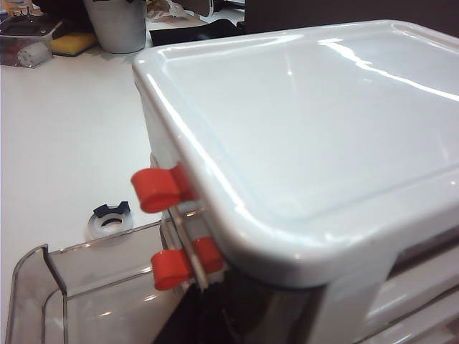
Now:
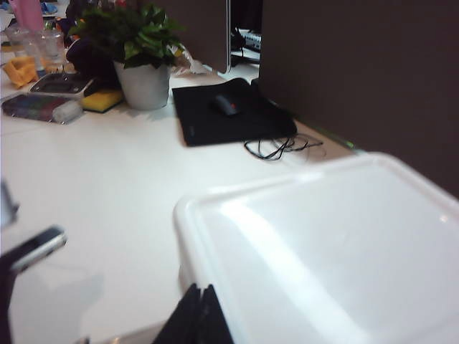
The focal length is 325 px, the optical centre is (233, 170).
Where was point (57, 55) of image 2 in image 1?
[23, 1]
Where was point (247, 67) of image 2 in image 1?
[231, 11]
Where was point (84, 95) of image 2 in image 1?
[53, 38]
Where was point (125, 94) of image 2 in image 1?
[98, 35]
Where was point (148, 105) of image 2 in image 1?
[123, 47]
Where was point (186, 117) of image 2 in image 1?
hidden
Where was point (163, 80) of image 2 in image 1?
[139, 19]
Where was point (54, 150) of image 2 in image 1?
[21, 92]
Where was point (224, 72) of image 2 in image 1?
[206, 15]
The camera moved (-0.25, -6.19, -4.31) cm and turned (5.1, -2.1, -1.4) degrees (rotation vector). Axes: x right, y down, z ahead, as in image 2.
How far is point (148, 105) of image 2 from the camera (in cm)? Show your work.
In image 1: (123, 47)
Lens distortion: small
Corrected for the turn = (123, 47) rotated by (-5.1, 2.1, 1.4) degrees = (142, 78)
Parallax in y = 78 − 105 = -27 px
Pixels from centre = 78 − 170 = -92 px
Depth = (focal length × move down − pixels from centre × move ahead) ÷ parallax = (325 × (-6.19) − (-92) × (-4.31)) ÷ (-27) = (-2011.75 − 396.52) ÷ (-27) = -2408.27 ÷ (-27) = 89.2 cm
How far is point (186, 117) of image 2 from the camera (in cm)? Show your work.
In image 1: hidden, so can't triangulate
Depth ≈ 82.7 cm
